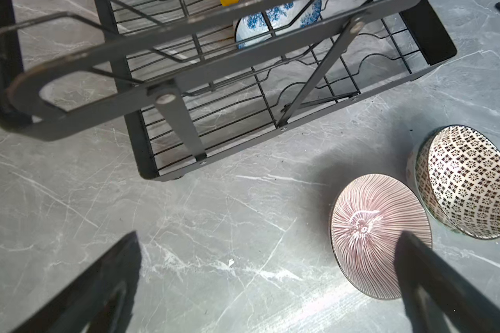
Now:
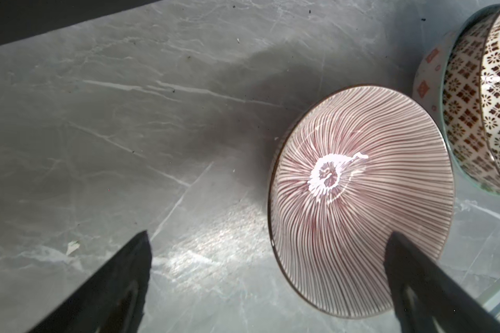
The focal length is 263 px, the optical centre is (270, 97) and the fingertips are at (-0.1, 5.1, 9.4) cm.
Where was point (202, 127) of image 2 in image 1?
[290, 198]
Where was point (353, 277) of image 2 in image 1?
[381, 284]
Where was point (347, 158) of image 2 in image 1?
[369, 213]
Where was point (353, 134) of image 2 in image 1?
[373, 200]
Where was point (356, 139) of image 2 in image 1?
[375, 203]
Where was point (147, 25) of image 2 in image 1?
[262, 146]
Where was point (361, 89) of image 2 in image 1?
[369, 175]
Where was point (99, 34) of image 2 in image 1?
[242, 153]
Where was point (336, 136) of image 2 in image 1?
[363, 202]
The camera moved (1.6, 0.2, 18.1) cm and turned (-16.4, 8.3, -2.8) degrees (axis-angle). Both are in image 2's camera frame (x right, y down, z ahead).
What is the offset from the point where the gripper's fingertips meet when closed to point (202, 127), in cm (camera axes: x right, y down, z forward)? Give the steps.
In image 1: (290, 198)
Lens distortion: small
Corrected for the turn = (290, 198) rotated by (16.4, -8.3, 2.8) degrees = (249, 118)
Parallax in x = 249 - 202 = 47 px
Pixels from centre = 249 - 270 = -21 px
Depth = (focal length * move right - pixels from centre * move ahead) / parallax = (263 * 1.6 - (-21) * 18.1) / 47 = (420.8 - (-380.1)) / 47 = 800.9 / 47 = 17.0 cm
Right of the camera = (x - centre x) * depth / focal length = (202 - 270) * 17.0 / 263 = -4.4 cm
Down from the camera = (y - centre y) * depth / focal length = (127 - 97) * 17.0 / 263 = 1.9 cm
From the fingertips = (right, down, depth) - fingertips = (-4.4, 1.9, 17.0) - (-0.1, 5.1, 9.4) = (-4.3, -3.2, 7.6) cm
If I closed now, would that point be between the fingertips? no
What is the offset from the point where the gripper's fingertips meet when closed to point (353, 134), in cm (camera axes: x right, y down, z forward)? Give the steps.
In image 1: (373, 200)
Lens distortion: small
Corrected for the turn = (373, 200) rotated by (16.4, -8.3, 2.8) degrees = (323, 121)
Parallax in x = 323 - 353 = -30 px
Pixels from centre = 323 - 270 = 53 px
Depth = (focal length * move right - pixels from centre * move ahead) / parallax = (263 * 1.6 - 53 * 18.1) / (-30) = (420.8 - 959.3) / (-30) = -538.5 / (-30) = 17.9 cm
Right of the camera = (x - centre x) * depth / focal length = (353 - 270) * 17.9 / 263 = 5.6 cm
Down from the camera = (y - centre y) * depth / focal length = (134 - 97) * 17.9 / 263 = 2.5 cm
From the fingertips = (right, down, depth) - fingertips = (5.6, 2.5, 17.9) - (-0.1, 5.1, 9.4) = (5.7, -2.6, 8.5) cm
If I closed now, would that point be between the fingertips? no
